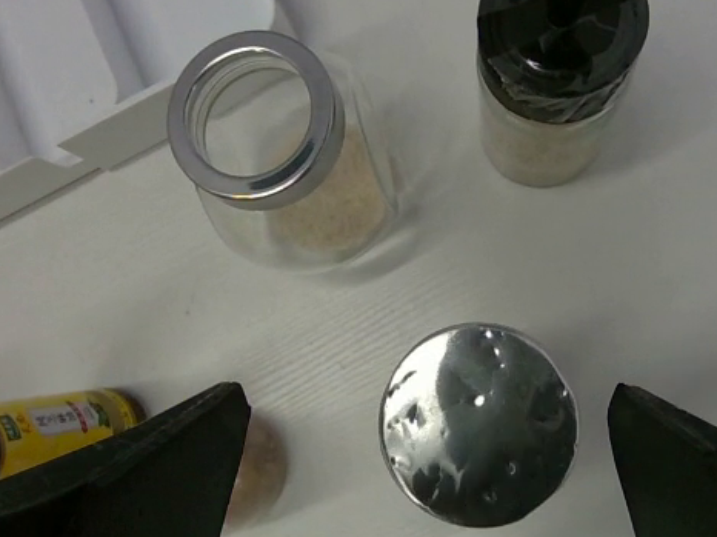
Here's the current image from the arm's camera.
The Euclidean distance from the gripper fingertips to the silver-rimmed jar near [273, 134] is 24.0 centimeters.
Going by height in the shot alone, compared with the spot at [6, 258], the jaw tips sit lower.
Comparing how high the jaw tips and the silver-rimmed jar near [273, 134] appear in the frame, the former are lower.
